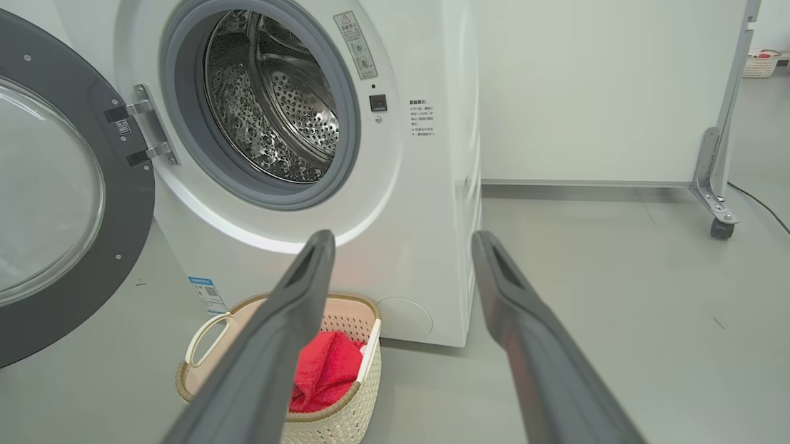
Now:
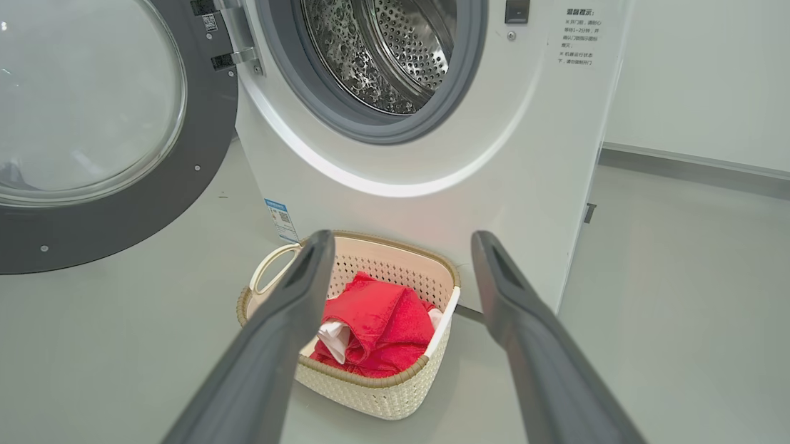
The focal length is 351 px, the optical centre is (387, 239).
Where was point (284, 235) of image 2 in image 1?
[212, 309]
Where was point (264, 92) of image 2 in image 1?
[180, 179]
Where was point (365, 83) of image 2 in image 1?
[275, 156]
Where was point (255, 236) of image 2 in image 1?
[182, 314]
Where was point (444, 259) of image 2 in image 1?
[365, 299]
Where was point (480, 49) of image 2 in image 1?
[357, 130]
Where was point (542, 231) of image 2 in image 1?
[434, 260]
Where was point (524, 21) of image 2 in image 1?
[384, 109]
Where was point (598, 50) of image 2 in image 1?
[435, 125]
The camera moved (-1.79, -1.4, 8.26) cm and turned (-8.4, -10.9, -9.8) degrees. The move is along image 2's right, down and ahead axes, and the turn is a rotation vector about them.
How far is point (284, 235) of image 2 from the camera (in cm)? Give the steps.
Same point in image 1: (212, 309)
Lens distortion: small
Without the rotation = (212, 309) rotated by (8.4, 10.9, 9.8) degrees = (286, 231)
Shift in y = 231 - 235 = -4 px, too small to triangulate
Depth by eye: about 74.6 cm
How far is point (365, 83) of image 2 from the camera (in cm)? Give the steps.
Same point in image 1: (275, 156)
Lens distortion: small
Without the rotation = (275, 156) rotated by (8.4, 10.9, 9.8) degrees = (361, 91)
Shift in y = 91 - 83 = 8 px, too small to triangulate
Depth by eye: about 47.0 cm
